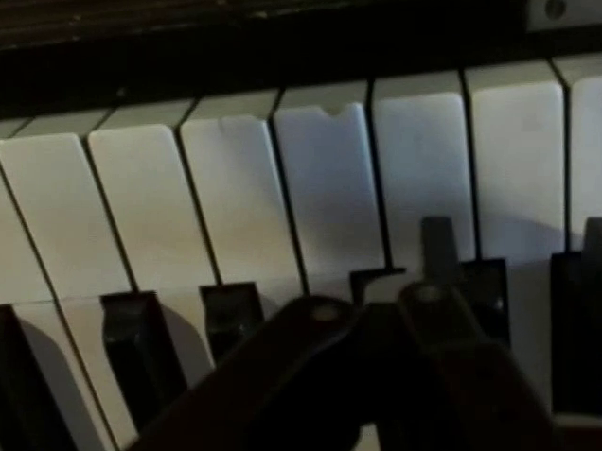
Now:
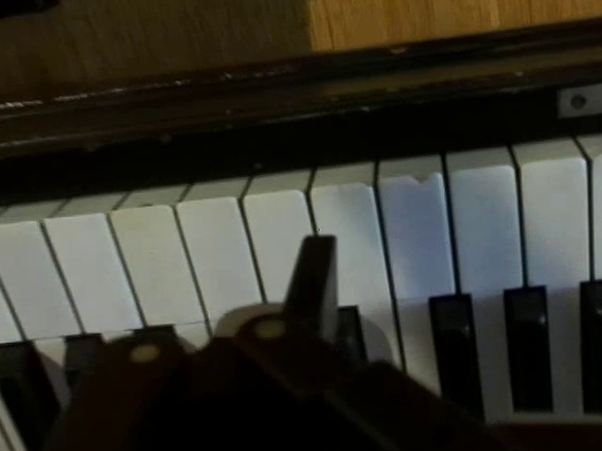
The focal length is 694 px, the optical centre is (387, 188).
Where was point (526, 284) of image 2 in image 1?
[480, 255]
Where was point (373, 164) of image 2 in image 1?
[276, 93]
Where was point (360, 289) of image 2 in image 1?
[256, 260]
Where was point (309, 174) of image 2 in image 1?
[188, 105]
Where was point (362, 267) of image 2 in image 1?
[259, 230]
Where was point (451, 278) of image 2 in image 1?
[379, 246]
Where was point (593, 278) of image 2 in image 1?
[568, 249]
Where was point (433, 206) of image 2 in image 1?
[350, 148]
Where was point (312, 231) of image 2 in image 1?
[187, 181]
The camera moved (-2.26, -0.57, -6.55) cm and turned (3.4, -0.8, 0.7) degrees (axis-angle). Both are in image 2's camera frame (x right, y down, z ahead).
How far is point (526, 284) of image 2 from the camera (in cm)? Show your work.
Match in image 1: (480, 255)
Lens distortion: small
Corrected for the turn = (480, 255) rotated by (-3.4, 0.8, -0.7) degrees = (492, 296)
Shift in x = 492 − 526 = -34 px
Pixels from centre = 492 − 387 = 105 px
Depth = (focal length × move right − pixels from centre × move ahead) ÷ shift = (694 × (-2.26) − 105 × (-6.55)) ÷ (-34) = (-1568.44 − (-687.75)) ÷ (-34) = -880.69 ÷ (-34) = 25.9 cm
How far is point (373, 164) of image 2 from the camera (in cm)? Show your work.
Match in image 1: (276, 93)
Lens distortion: small
Corrected for the turn = (276, 93) rotated by (-3.4, 0.8, -0.7) degrees = (286, 136)
Shift in x = 286 − 373 = -87 px
Pixels from centre = 286 − 387 = -101 px
Depth = (focal length × move right − pixels from centre × move ahead) ÷ shift = (694 × (-2.26) − (-101) × (-6.55)) ÷ (-87) = (-1568.44 − 661.55) ÷ (-87) = -2229.99 ÷ (-87) = 25.6 cm
